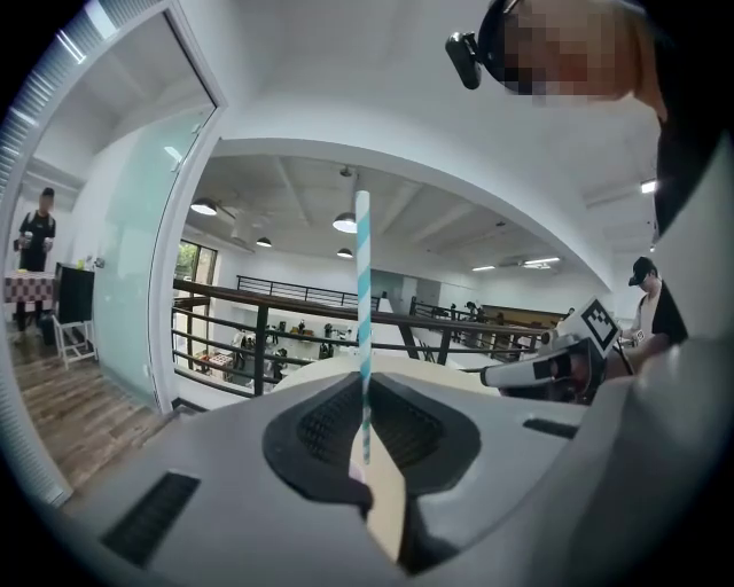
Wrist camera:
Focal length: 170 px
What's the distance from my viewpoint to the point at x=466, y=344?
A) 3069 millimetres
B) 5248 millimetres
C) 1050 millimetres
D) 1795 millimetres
B

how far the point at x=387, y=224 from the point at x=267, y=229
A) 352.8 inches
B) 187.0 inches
B

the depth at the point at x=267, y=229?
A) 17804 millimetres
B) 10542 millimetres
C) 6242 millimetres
C

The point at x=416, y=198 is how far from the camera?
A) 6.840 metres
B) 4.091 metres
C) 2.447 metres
B

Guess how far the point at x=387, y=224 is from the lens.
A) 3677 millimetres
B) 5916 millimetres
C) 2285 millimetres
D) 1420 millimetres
B

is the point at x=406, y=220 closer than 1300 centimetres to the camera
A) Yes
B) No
A

